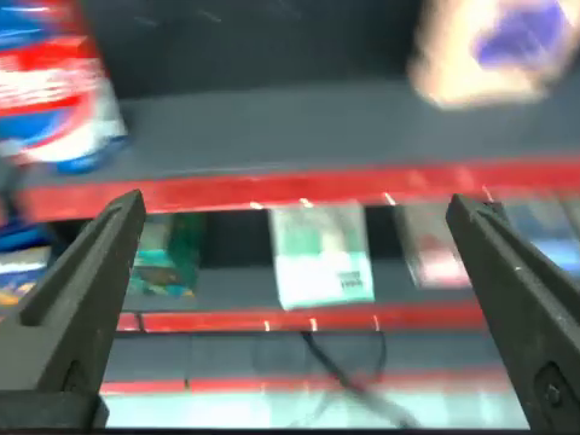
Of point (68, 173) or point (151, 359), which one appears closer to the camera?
point (68, 173)

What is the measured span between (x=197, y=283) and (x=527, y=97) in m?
0.634

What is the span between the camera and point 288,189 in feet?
1.382

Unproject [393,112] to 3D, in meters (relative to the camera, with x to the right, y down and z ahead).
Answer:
(0.115, -0.117, 0.455)

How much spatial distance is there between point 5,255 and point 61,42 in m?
0.589

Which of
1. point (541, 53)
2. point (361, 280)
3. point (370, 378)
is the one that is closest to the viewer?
point (541, 53)

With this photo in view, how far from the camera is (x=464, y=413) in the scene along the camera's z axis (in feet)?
3.487

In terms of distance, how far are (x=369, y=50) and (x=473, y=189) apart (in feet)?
0.776

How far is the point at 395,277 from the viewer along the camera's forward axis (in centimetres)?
76.2

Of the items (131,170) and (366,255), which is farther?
(366,255)

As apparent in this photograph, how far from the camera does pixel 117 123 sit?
47.6 cm

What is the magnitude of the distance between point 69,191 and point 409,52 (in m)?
0.449

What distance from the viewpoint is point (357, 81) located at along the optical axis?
0.495 meters

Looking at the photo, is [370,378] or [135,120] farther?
[370,378]

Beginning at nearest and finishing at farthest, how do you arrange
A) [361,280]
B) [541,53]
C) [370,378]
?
1. [541,53]
2. [361,280]
3. [370,378]

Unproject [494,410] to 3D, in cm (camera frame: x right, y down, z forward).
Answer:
(53.9, 51.0, 106.7)

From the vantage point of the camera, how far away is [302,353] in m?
1.087

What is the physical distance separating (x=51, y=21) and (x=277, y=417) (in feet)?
3.452

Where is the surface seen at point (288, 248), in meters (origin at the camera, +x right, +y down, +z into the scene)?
(-0.005, 0.058, 0.744)

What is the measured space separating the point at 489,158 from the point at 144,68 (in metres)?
0.445

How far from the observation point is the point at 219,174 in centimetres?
41.8

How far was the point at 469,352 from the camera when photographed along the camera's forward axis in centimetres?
107.3

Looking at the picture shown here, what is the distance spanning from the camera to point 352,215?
0.752m
